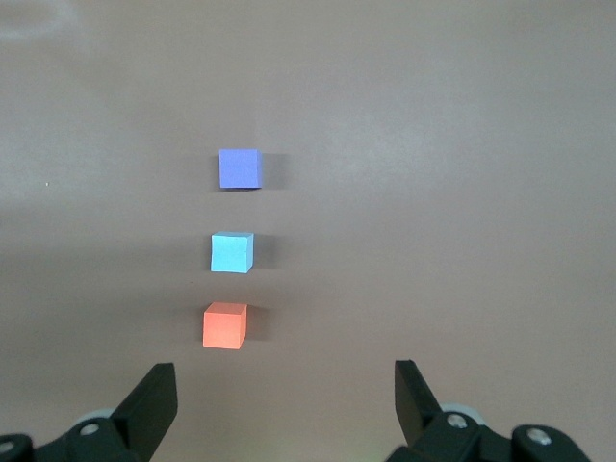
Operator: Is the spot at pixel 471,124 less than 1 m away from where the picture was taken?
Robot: yes
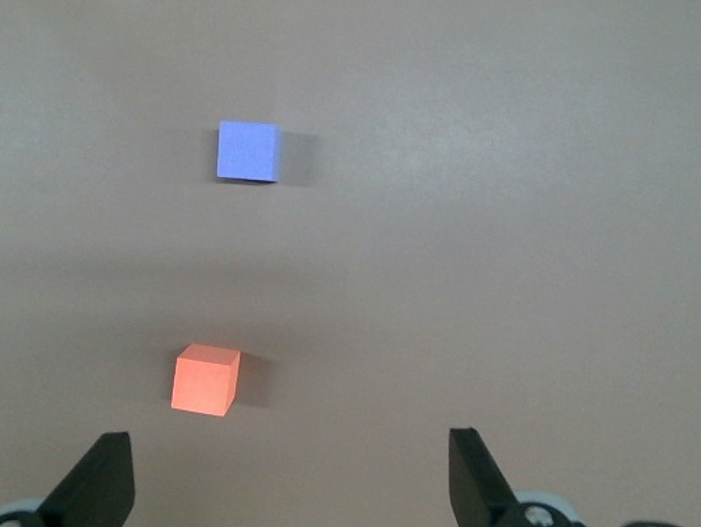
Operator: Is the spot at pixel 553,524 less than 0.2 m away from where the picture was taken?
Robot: yes
